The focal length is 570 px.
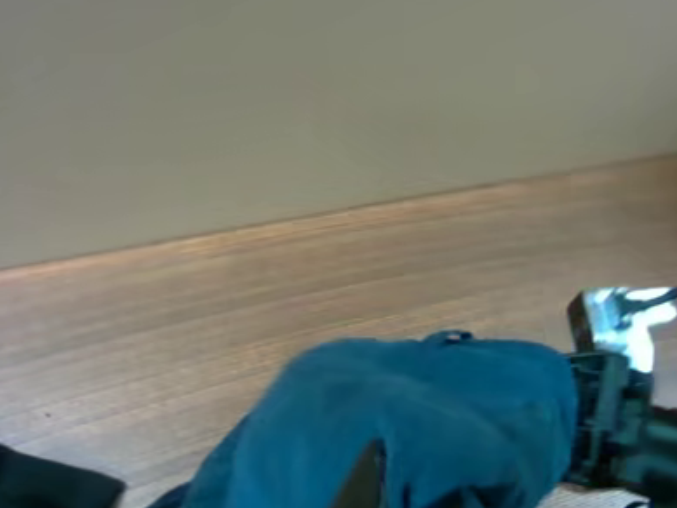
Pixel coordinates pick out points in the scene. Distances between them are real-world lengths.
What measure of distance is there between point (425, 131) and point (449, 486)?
0.516 m

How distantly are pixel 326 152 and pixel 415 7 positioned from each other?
0.164m

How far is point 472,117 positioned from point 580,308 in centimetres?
26.0

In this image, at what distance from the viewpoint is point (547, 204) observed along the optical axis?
657 mm

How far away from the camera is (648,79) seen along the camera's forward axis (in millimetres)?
572

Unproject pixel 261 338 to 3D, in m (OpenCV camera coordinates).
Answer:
(-0.071, 0.081, 0.549)

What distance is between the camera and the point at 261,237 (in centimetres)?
61.4

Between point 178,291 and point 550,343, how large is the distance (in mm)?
376

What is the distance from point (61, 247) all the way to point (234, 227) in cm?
16.3

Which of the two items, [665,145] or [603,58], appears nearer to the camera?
[603,58]

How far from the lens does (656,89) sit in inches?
23.23

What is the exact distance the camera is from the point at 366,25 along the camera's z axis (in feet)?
1.442

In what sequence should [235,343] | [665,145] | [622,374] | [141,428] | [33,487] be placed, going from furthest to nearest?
[665,145] > [235,343] > [141,428] > [33,487] > [622,374]

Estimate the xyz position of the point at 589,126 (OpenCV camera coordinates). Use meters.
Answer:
(0.285, -0.146, 0.616)

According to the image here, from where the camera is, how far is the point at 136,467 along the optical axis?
48.2 centimetres

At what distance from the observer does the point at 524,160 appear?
2.118 ft

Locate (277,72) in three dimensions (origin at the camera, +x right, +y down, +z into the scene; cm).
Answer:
(-4.7, -14.4, 45.9)

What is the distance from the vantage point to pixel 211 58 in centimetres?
43.5

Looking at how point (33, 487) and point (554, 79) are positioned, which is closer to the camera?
point (33, 487)

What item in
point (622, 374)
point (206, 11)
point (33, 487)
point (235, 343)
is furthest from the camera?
point (235, 343)

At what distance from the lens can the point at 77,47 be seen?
40.7 cm

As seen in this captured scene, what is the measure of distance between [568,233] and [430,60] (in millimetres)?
279
